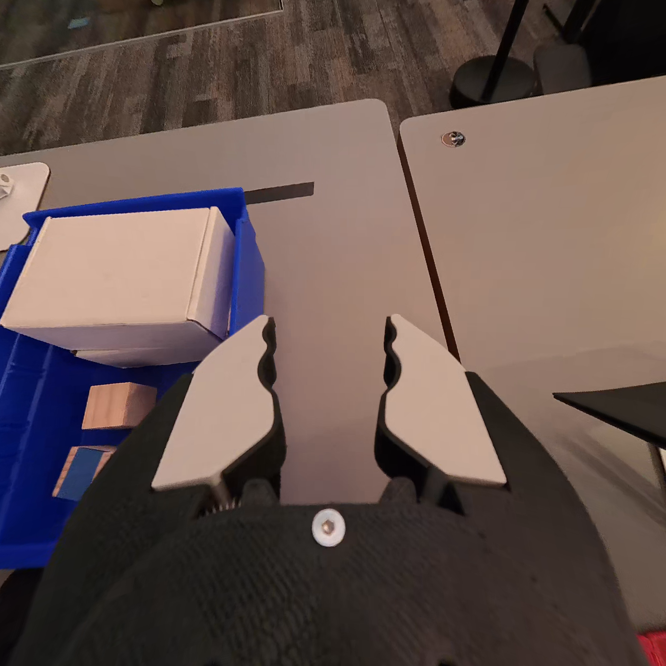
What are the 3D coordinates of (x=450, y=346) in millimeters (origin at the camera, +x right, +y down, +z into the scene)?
(135, 16, 322)

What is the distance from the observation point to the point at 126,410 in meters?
0.26

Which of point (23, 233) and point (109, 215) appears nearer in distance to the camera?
point (109, 215)

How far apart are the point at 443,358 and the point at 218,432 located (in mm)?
75

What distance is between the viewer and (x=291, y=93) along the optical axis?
158.7 centimetres

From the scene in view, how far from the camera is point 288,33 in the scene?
5.917 ft

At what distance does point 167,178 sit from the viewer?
1.349 ft

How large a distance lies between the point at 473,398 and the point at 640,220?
46.7cm

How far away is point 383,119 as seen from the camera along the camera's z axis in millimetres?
418

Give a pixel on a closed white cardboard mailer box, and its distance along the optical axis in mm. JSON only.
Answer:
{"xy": [108, 270], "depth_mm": 222}

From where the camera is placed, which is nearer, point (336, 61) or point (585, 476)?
point (585, 476)

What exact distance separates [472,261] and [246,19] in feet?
8.84

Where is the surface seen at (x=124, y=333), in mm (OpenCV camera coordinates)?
(-165, 0, 221)

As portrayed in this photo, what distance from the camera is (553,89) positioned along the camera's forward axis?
527 mm

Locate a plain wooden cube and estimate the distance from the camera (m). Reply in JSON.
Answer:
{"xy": [119, 409], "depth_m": 0.254}

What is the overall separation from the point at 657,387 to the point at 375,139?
0.41 m

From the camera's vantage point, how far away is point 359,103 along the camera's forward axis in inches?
17.07

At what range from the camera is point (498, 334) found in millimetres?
318

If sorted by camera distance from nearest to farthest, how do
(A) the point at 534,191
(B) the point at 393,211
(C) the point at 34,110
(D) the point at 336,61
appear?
1. (B) the point at 393,211
2. (A) the point at 534,191
3. (D) the point at 336,61
4. (C) the point at 34,110
